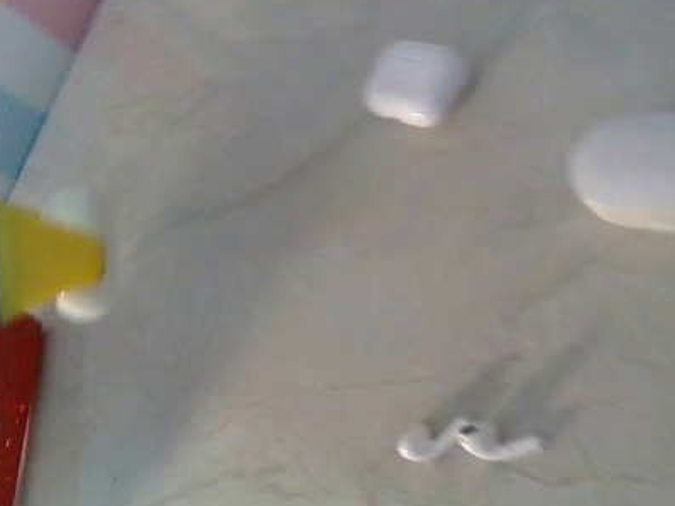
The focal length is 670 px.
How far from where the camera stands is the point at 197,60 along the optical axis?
57.8 cm

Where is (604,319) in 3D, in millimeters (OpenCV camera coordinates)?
(103, 25, 246)

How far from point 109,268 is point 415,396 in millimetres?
319

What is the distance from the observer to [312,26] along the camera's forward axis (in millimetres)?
481

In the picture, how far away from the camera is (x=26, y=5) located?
81.3 cm

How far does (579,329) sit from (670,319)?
0.04 metres

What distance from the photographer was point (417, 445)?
0.27 metres

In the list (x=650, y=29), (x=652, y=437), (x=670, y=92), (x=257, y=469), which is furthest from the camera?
(x=257, y=469)

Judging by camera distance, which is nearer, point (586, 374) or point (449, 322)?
point (586, 374)

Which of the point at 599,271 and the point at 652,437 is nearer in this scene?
the point at 652,437

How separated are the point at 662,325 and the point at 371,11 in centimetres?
29.4

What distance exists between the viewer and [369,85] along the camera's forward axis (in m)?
0.38

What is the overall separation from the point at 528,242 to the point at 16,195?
0.61m

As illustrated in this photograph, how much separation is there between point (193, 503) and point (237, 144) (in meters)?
0.24

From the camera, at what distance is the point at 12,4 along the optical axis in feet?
2.63

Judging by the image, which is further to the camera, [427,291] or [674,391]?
[427,291]

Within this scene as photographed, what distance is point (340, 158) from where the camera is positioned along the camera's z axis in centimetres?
39.5

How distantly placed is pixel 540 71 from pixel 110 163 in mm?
408

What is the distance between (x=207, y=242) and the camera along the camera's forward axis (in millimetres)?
450

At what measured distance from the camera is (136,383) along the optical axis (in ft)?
1.43

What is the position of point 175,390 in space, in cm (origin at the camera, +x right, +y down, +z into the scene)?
(-9.7, 8.3, 40.4)

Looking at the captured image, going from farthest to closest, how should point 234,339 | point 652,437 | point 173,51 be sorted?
point 173,51
point 234,339
point 652,437

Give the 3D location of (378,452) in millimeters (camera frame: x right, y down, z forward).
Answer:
(18, 88, 288)
